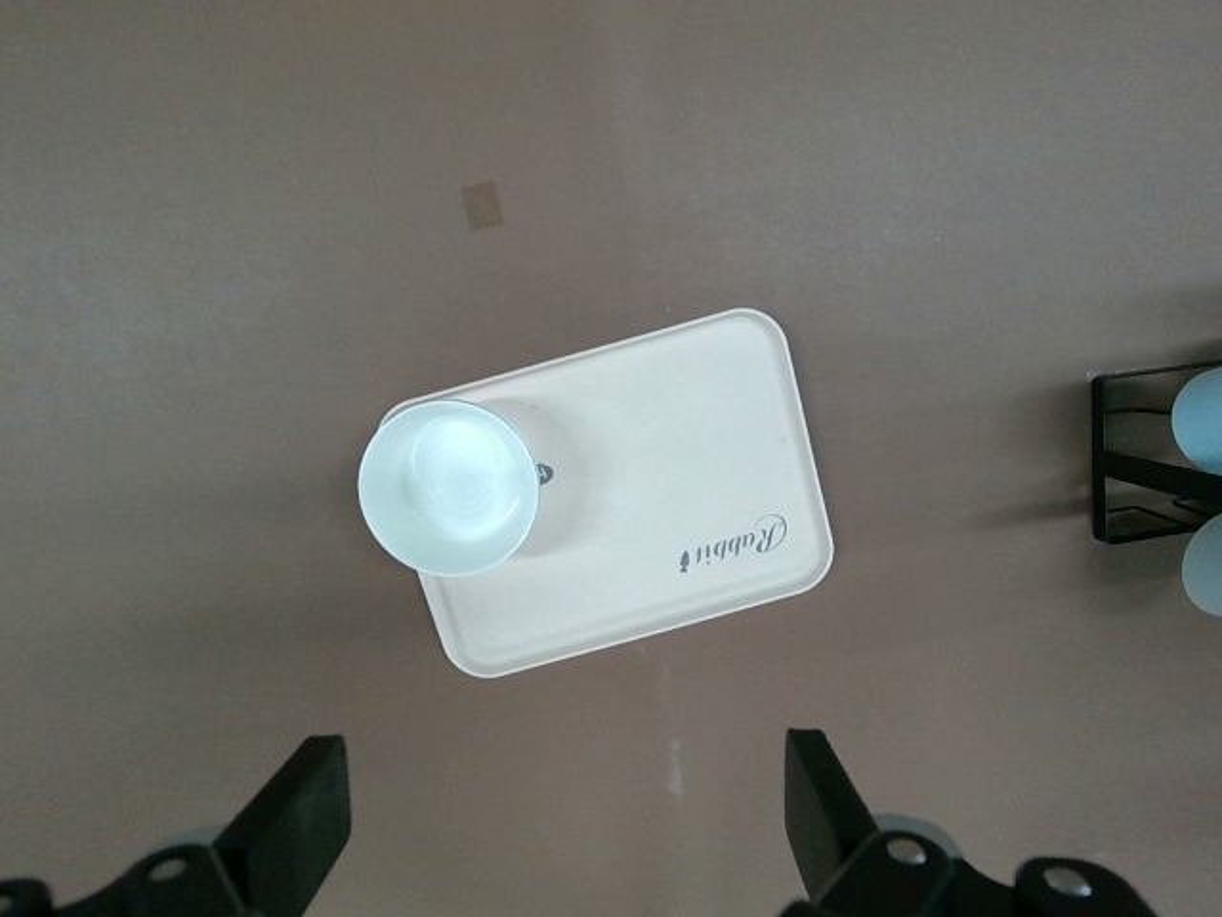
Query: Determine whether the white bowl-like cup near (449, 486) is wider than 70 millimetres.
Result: Yep
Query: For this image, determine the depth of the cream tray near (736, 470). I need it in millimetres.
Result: Depth: 554 millimetres.
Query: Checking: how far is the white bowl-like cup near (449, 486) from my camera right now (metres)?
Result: Around 0.530 metres.
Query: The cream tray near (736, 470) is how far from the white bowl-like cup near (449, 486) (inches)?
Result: My estimate is 8.3 inches.
